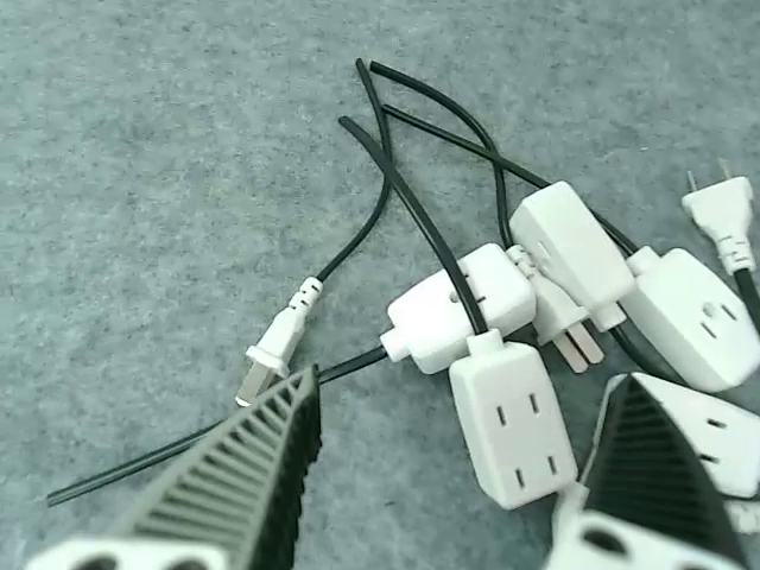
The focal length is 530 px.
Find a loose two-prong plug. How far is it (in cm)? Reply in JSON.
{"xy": [274, 347], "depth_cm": 18.0}
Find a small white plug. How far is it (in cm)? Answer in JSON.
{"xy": [722, 210], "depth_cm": 19.1}
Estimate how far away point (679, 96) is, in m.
0.214
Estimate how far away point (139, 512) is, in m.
0.080
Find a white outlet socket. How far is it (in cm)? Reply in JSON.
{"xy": [513, 428], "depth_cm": 15.8}
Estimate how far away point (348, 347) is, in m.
0.197
